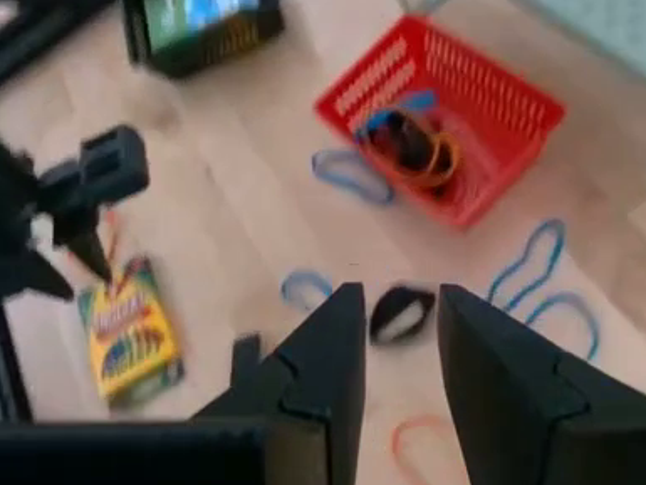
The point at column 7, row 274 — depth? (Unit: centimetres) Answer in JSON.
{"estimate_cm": 28.8}
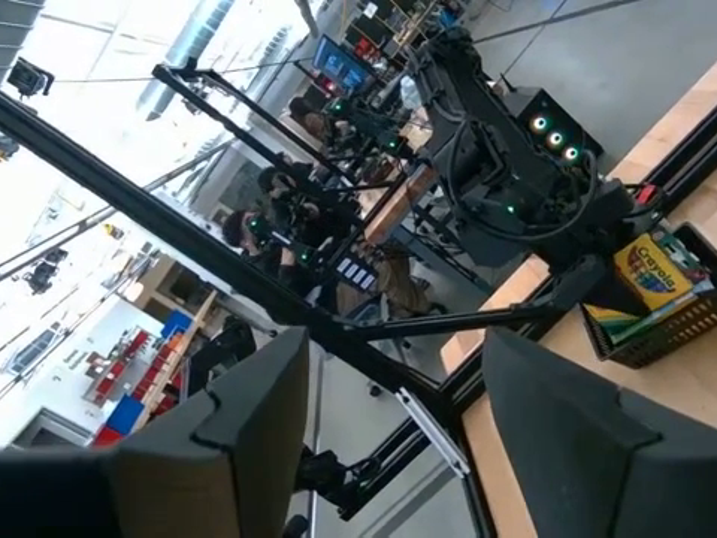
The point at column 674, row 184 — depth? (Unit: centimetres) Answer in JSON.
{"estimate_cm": 65.4}
